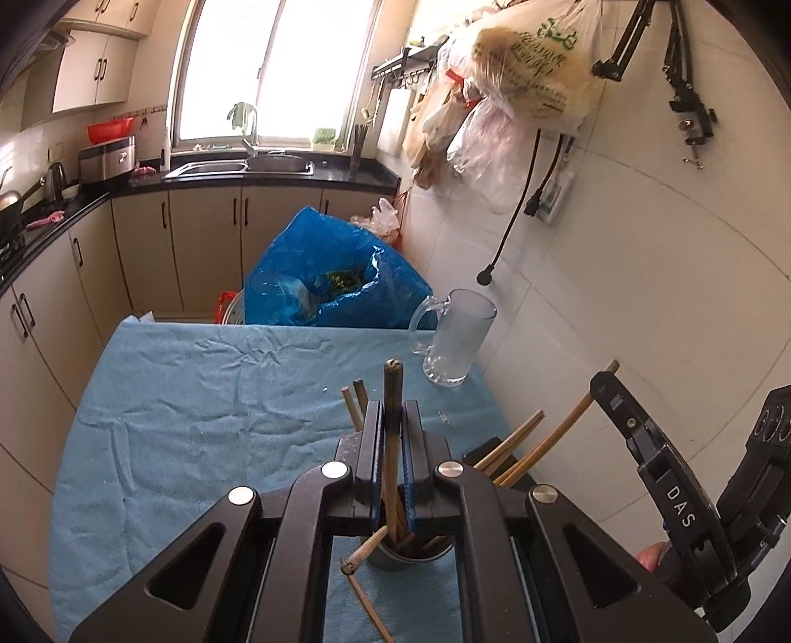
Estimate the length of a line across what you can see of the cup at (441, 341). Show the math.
Actual size ≈ 16.1 cm
Endpoints: (425, 374), (467, 289)
Apparent size = √((467 − 425)² + (374 − 289)²) = 95 px
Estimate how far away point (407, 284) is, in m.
0.735
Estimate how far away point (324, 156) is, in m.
1.561
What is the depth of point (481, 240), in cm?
72.7
